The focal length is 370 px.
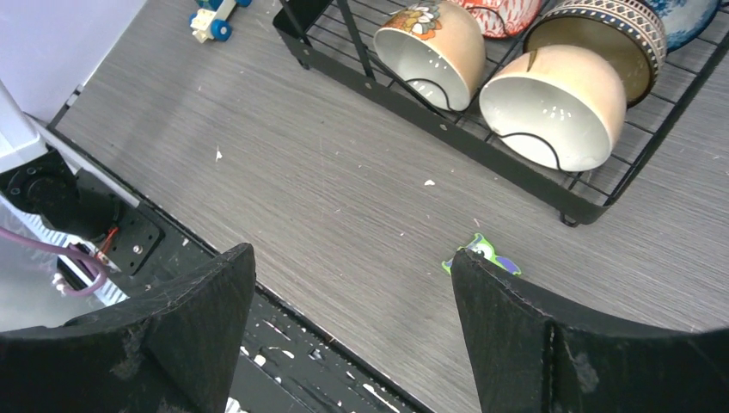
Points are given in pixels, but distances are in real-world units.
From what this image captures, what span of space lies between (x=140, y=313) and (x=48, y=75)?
0.78 m

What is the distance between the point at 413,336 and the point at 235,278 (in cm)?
27.4

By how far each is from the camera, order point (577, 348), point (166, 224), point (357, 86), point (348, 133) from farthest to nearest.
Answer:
point (166, 224)
point (348, 133)
point (357, 86)
point (577, 348)

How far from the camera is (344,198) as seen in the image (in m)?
0.42

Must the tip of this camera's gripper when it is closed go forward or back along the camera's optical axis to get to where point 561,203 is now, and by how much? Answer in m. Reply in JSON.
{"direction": "forward", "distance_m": 0.166}

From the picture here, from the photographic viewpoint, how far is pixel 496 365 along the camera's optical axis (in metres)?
0.10

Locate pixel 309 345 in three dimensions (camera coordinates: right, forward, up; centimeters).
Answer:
(-5.2, 38.6, -14.0)

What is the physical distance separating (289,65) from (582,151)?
1.213 feet

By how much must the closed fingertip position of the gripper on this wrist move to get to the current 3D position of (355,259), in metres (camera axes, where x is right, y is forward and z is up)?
(-0.002, 0.250, -0.034)

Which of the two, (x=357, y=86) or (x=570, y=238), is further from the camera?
(x=357, y=86)

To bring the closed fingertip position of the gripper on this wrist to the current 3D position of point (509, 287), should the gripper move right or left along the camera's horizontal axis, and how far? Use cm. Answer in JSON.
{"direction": "right", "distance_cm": 4.3}

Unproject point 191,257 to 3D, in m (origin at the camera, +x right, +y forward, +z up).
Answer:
(-0.207, 0.456, -0.057)

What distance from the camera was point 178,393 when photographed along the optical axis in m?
0.09

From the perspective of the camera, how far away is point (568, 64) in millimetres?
270

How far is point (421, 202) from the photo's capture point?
0.40 m

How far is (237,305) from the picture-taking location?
5.03 inches

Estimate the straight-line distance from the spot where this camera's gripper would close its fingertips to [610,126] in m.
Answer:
0.23

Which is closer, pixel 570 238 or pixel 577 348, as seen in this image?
pixel 577 348

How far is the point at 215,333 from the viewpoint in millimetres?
108

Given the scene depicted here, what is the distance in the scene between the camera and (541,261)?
0.35m

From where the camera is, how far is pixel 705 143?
0.34 m

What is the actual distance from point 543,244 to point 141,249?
46.6 centimetres

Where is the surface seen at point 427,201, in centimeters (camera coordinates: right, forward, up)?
(7.2, 39.6, 1.0)

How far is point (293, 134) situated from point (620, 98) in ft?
1.11

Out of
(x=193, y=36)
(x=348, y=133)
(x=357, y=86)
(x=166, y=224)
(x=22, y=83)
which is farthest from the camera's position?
(x=22, y=83)

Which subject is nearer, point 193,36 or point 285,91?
point 285,91

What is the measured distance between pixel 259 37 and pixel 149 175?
0.25 m
